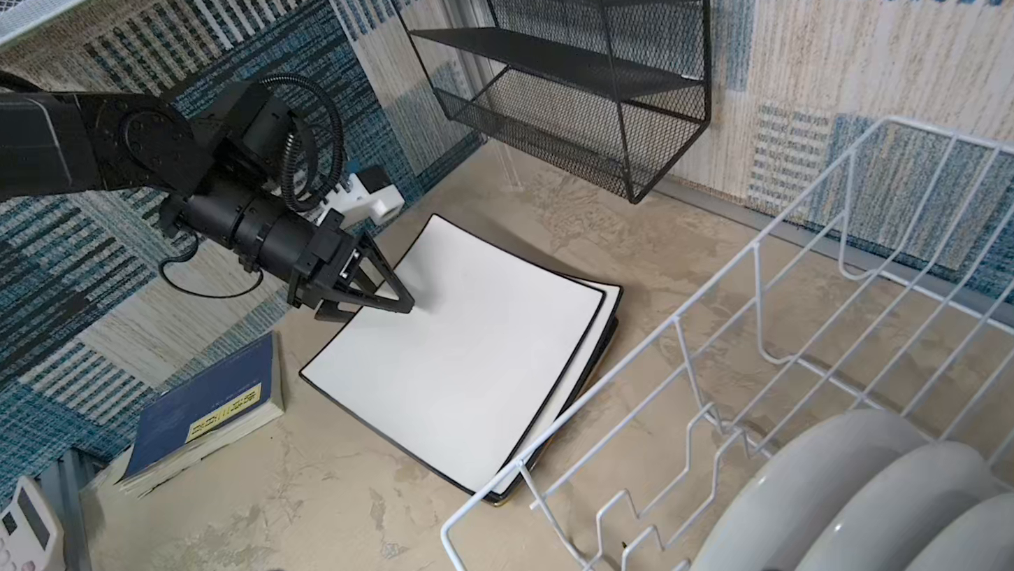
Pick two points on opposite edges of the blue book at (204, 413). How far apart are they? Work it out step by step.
Physical size ≈ 18.8 cm
Opposite edges: (130, 457), (280, 370)
Size in pixels = √((280 - 130)² + (457 - 370)²) = 173 px
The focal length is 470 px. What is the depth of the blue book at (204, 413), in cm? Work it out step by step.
Distance = focal length · physical size / size in pixels = 470 · 18.8 / 173 = 51.1 cm
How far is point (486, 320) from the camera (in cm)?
48.7
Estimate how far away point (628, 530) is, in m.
0.365
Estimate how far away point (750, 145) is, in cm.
48.9
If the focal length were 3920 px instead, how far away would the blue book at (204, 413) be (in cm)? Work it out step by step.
Distance = focal length · physical size / size in pixels = 3920 · 18.8 / 173 = 426.0 cm
